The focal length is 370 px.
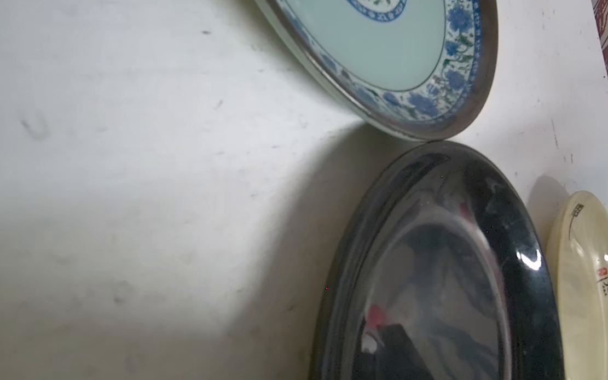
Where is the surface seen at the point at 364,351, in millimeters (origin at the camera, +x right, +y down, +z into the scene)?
(18, 44, 105)

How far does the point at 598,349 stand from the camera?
24.1 cm

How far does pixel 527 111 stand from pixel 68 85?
24.8cm

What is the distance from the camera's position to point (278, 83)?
108 millimetres

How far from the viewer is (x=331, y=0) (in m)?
0.12

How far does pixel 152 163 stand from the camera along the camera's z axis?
8.4 centimetres

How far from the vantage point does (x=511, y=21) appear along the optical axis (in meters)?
0.24

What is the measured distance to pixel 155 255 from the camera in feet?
0.27

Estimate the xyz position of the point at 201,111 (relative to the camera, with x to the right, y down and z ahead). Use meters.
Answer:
(-0.024, -0.018, 0.092)

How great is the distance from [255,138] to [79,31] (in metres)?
0.04

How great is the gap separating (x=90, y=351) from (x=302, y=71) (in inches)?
3.42

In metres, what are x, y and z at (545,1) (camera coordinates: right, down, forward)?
(0.196, -0.142, 0.288)

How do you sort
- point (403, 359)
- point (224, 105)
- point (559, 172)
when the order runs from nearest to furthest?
point (224, 105) → point (403, 359) → point (559, 172)

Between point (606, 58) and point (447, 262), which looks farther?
point (606, 58)

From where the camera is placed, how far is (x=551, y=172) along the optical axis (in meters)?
0.24

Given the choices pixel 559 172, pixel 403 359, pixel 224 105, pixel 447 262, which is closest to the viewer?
pixel 224 105

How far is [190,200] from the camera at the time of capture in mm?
87

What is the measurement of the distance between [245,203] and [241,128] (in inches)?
0.72

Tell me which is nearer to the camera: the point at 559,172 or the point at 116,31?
the point at 116,31

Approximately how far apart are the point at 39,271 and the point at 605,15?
0.60 meters

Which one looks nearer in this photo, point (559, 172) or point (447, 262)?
point (447, 262)

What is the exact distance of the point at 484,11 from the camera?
6.81 inches

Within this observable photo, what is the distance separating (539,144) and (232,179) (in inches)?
8.88
